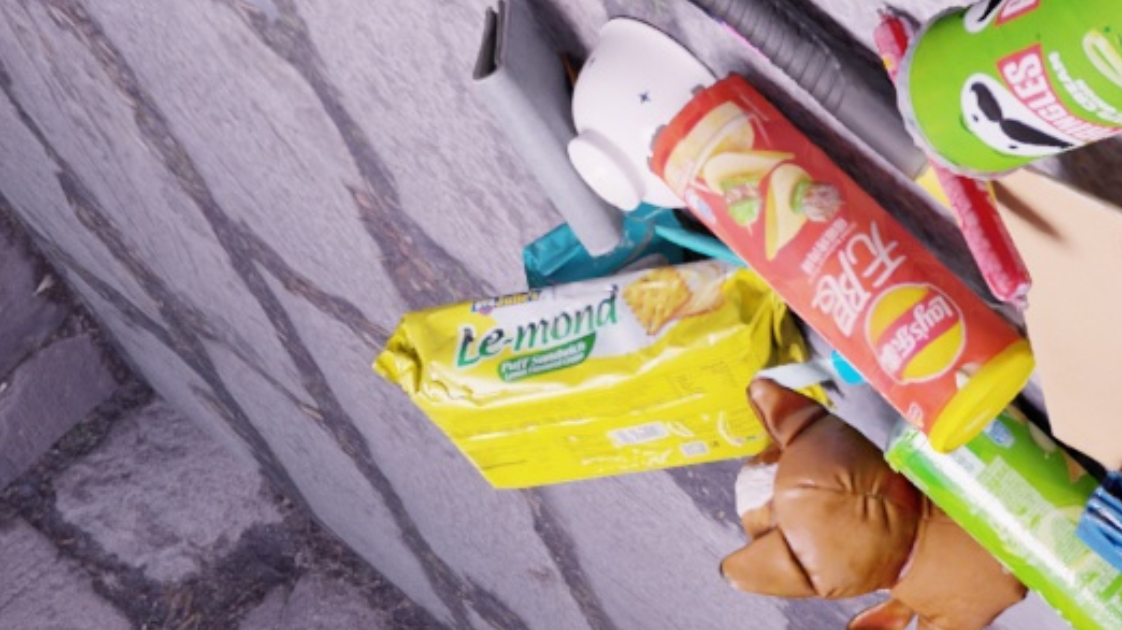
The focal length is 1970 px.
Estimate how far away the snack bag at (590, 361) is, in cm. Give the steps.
Edges: (380, 376), (794, 317)
Actual size: about 25.3 cm
Size in pixels = sqrt((794 - 380)^2 + (376 - 317)^2) = 418 px
Depth = focal length * actual size / size in pixels = 1970 * 25.3 / 418 = 119.2 cm
